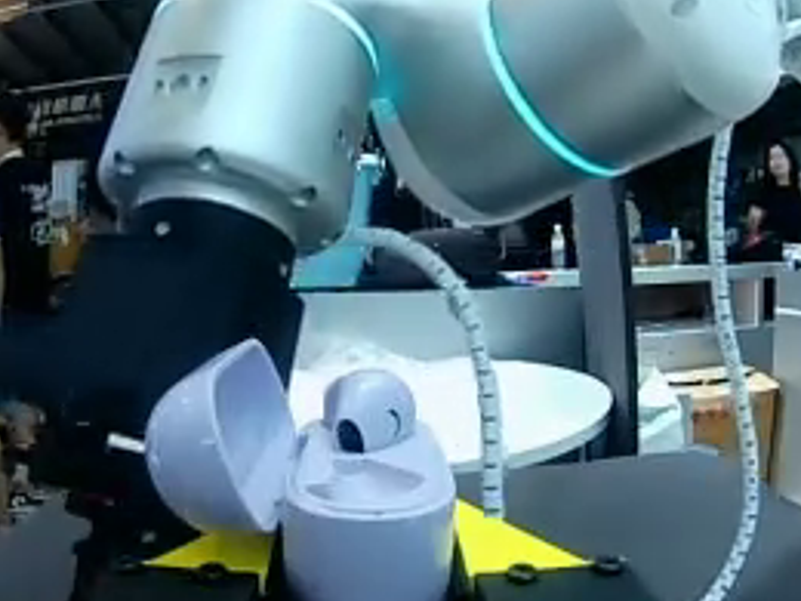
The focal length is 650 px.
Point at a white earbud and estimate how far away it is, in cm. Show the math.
Pixel: (368, 402)
Edges: (325, 411), (414, 411)
Size in the image = 414 - 325 = 89 px
Physical size ≈ 1.4 cm
Depth = focal length · physical size / size in the image = 650 · 1.4 / 89 = 10.2 cm
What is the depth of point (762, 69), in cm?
17.9
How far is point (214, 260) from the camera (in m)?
0.197
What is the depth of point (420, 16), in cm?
23.4
